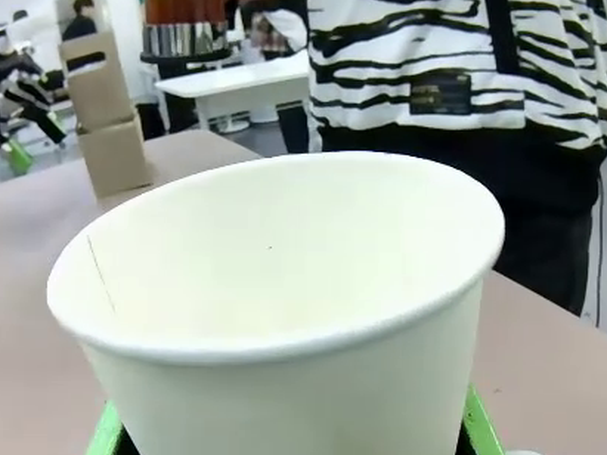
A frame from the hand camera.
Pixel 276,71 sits 192.7cm from the camera.
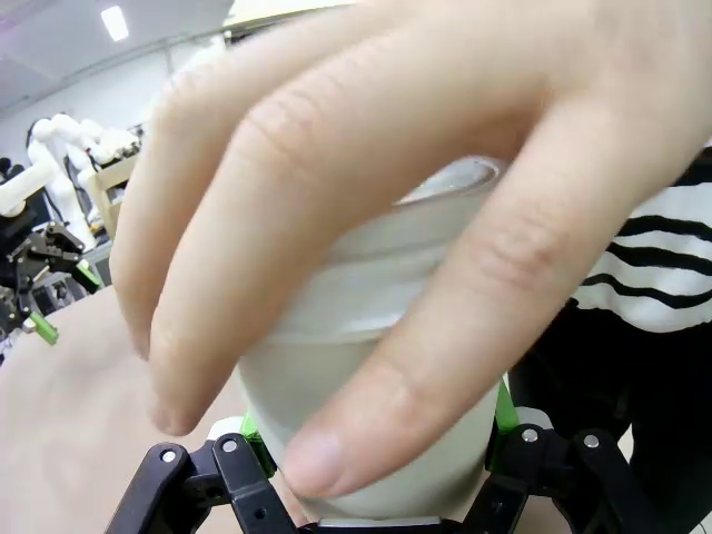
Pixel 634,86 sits 6.6cm from the camera.
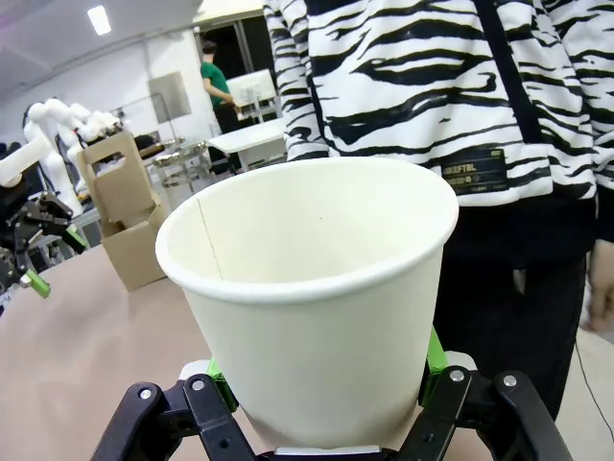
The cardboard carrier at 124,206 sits 52.3cm from the camera.
